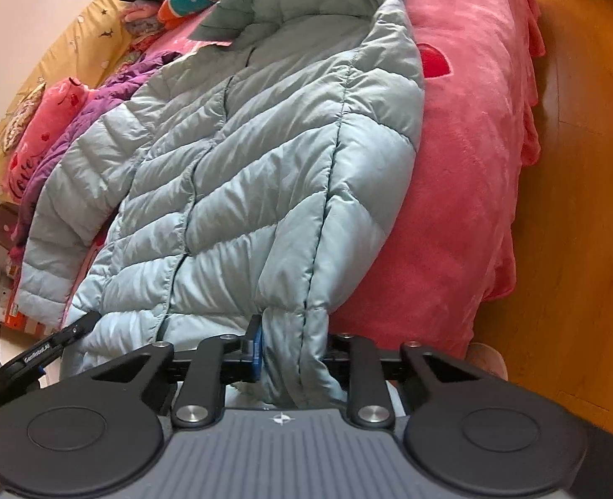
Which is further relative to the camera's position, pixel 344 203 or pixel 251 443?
pixel 344 203

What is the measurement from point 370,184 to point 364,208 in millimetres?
10

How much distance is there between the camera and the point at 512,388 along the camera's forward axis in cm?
6.1

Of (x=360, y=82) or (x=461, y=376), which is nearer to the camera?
(x=461, y=376)

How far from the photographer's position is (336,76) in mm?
141

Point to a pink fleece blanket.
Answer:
(461, 200)

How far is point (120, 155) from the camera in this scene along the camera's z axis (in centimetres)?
35.8

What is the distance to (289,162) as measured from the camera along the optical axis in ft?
0.482

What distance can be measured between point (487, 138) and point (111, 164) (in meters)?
0.428

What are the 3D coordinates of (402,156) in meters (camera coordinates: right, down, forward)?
(0.043, -0.041, 0.130)

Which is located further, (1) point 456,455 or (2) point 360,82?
(2) point 360,82

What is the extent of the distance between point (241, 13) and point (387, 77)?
0.279m

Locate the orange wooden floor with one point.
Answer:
[573,276]

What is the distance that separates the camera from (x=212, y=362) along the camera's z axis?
0.081 meters

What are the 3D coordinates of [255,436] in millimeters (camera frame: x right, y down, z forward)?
(-10, 38, 54)

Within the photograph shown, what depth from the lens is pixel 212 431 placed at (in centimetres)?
5.4

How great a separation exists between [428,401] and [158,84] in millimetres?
482

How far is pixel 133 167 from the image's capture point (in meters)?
0.355

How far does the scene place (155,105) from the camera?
1.211 feet
